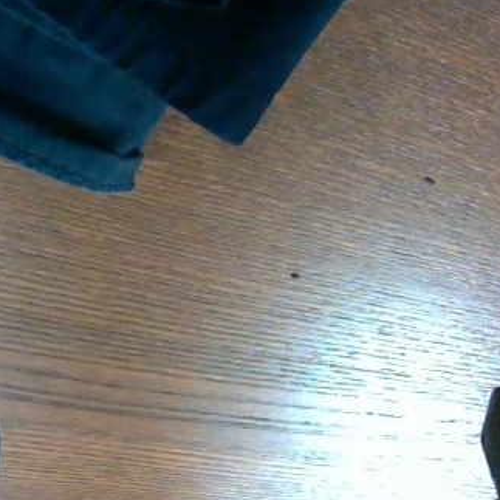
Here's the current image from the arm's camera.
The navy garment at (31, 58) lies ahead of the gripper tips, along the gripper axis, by 35 millimeters.
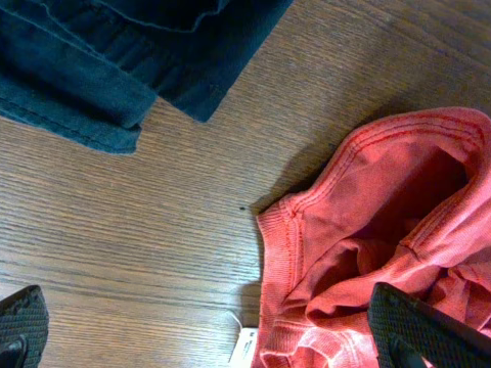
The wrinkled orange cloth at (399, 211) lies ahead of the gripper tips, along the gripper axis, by 73 millimeters.
